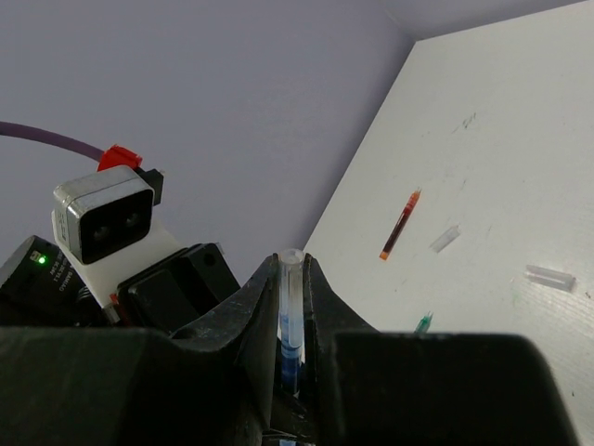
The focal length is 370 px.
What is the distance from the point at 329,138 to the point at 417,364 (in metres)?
0.747

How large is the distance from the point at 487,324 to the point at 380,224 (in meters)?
0.250

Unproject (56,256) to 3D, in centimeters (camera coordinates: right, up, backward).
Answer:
(-16.2, -2.3, -23.6)

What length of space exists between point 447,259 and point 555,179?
0.150 meters

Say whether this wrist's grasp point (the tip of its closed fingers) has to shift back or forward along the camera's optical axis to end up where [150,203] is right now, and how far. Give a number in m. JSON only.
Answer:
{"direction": "forward", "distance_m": 0.052}

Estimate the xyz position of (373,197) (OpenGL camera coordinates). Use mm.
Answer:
(123, 42, -651)

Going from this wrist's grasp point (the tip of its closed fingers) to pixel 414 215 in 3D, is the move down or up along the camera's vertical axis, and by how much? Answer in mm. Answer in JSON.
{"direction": "up", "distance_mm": 27}

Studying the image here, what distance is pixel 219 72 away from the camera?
64.0 cm

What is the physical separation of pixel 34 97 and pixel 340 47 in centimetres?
53.0

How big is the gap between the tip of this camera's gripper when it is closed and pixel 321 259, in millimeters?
562

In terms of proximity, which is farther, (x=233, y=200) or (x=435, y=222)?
(x=233, y=200)

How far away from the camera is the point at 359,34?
2.376ft

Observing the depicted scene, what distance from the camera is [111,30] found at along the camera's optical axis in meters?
0.562

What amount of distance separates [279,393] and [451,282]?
33.4 centimetres

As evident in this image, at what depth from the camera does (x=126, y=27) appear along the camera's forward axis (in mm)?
569

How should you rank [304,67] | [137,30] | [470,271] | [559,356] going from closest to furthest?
[559,356] < [470,271] < [137,30] < [304,67]

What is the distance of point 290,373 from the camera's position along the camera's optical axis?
17.7cm

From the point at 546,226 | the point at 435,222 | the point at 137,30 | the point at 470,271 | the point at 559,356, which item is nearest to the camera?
the point at 559,356

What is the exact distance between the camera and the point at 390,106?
0.724m

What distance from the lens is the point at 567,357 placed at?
1.057 feet

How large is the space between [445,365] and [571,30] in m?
0.588

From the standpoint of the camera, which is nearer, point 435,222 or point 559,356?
point 559,356

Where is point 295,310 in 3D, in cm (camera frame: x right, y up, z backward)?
(-0.4, -3.7, -15.0)

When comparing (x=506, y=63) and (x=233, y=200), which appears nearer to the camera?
(x=506, y=63)

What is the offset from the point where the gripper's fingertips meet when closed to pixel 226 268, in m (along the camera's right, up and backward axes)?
(-0.042, -0.011, -0.072)

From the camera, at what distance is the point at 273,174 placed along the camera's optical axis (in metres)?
0.728

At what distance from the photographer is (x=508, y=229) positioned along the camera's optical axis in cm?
41.7
